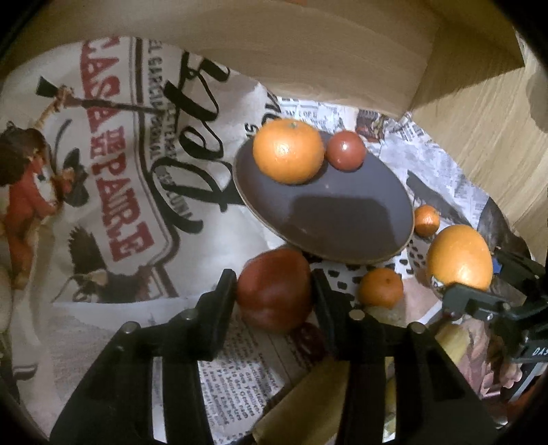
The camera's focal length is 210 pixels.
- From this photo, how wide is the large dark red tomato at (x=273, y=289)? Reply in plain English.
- Width-wise, the large dark red tomato at (x=273, y=289) comes in at 36 mm.
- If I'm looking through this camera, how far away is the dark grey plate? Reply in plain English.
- The camera is separated from the dark grey plate by 193 mm.
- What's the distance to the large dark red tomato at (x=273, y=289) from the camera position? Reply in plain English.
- The z-distance from the camera to the large dark red tomato at (x=273, y=289) is 92 mm.
